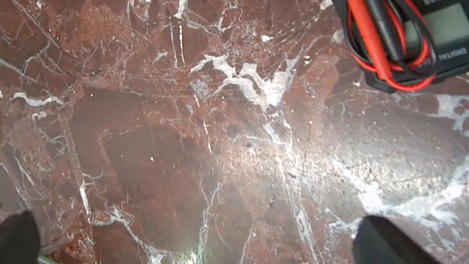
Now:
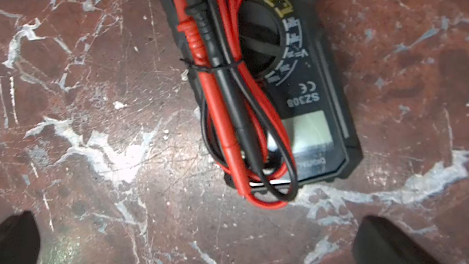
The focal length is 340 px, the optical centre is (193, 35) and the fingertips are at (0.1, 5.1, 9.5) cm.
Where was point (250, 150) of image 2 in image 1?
[389, 41]
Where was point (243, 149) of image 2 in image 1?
[383, 39]
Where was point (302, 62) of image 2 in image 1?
out of view
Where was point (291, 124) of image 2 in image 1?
[428, 19]
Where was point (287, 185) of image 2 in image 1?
[428, 67]
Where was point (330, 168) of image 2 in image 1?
out of view
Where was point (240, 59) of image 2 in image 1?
out of view
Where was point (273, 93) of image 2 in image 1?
out of view
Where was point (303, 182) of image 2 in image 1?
[445, 73]
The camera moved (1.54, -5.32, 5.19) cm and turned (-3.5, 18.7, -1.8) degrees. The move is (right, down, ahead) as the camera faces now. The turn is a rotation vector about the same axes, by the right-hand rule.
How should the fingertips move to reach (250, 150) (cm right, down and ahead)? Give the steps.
In image 1: (389, 41)
Lens distortion: small
With the camera's turn undone = (389, 41) rotated by (3.5, -18.7, 1.8) degrees = (261, 24)
Shift in y = 24 − 150 = -126 px
Pixels from centre = 24 − 35 = -11 px
Depth = (focal length × move down − pixels from centre × move ahead) ÷ shift = (340 × (-5.32) − (-11) × 5.19) ÷ (-126) = (-1808.8 − (-57.09)) ÷ (-126) = -1751.71 ÷ (-126) = 13.9 cm
Right of the camera ≈ 2.3 cm
Down from the camera ≈ 4.4 cm
Offset = (right, down, depth) − fingertips = (2.3, 4.4, 13.9) − (0.1, 5.1, 9.5) = (2.2, -0.7, 4.4) cm
Between the fingers? no
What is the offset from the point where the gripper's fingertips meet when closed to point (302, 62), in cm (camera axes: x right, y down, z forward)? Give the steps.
In image 1: out of view, so can't triangulate
Estimated depth ≈ 14.6 cm
Right of the camera = (x − centre x) × depth ÷ focal length = (302 − 193) × 14.6 ÷ 340 = 4.7 cm
Down from the camera = (y − centre y) × depth ÷ focal length = (62 − 35) × 14.6 ÷ 340 = 1.2 cm
Offset = (right, down, depth) − fingertips = (4.7, 1.2, 14.6) − (0.1, 5.1, 9.5) = (4.6, -3.9, 5.1) cm
Between the fingers? no
